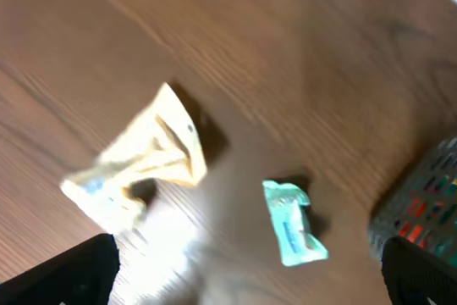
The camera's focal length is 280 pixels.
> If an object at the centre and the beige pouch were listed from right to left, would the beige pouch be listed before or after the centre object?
after
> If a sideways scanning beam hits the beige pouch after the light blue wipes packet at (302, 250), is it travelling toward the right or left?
left
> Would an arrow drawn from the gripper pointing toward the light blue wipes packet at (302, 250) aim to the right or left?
right
